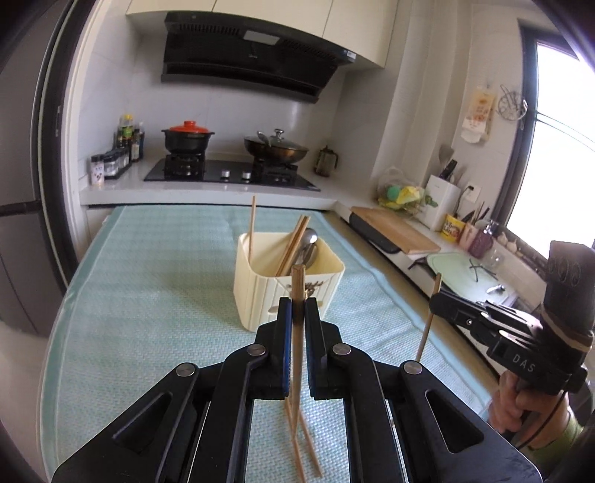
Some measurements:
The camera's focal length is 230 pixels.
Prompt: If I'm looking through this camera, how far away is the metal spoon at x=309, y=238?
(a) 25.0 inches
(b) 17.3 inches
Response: (b)

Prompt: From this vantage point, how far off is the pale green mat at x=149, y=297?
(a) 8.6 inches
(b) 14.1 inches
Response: (b)

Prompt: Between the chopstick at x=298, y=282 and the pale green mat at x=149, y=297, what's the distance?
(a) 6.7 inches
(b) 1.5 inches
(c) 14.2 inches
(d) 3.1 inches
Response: (c)

